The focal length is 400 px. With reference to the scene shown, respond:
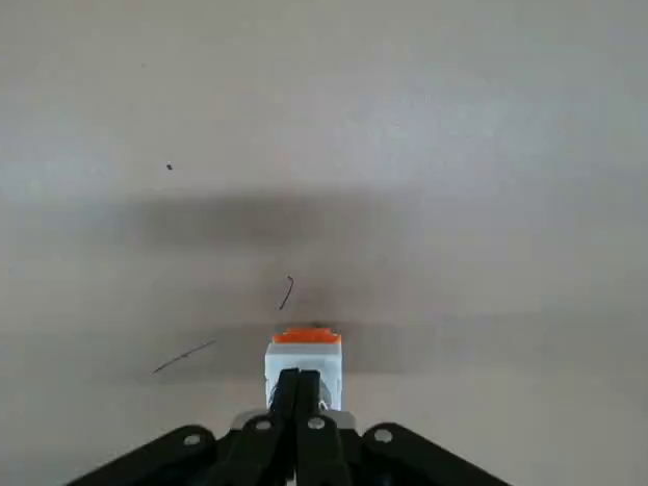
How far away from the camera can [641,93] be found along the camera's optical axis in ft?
0.69

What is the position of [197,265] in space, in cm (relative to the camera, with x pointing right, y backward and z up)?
(-7.4, -23.4, -1.3)

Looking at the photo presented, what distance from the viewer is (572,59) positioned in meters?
0.21

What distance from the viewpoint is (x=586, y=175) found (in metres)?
0.22

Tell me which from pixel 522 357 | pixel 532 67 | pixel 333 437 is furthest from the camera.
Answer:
pixel 522 357

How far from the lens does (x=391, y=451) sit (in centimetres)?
9.5

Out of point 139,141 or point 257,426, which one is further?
point 139,141

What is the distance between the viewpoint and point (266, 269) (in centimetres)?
23.2

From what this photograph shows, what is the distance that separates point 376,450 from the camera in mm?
98

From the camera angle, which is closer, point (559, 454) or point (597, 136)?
point (597, 136)

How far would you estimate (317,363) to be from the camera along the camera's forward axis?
0.19 m

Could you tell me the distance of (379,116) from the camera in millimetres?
217

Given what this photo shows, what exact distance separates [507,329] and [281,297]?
132 mm

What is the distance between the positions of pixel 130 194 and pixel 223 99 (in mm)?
76

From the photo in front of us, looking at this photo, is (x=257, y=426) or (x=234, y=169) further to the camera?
(x=234, y=169)

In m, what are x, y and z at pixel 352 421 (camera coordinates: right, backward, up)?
(0.009, -0.134, -0.060)

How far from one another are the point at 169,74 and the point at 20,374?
205mm

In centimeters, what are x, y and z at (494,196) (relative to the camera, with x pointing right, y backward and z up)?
(9.4, -22.1, 2.6)

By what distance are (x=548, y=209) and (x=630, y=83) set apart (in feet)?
0.25

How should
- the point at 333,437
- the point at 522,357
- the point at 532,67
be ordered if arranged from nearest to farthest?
the point at 333,437, the point at 532,67, the point at 522,357

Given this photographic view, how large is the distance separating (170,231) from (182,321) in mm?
54

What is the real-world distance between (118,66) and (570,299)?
28.4cm

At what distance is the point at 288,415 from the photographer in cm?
11.7
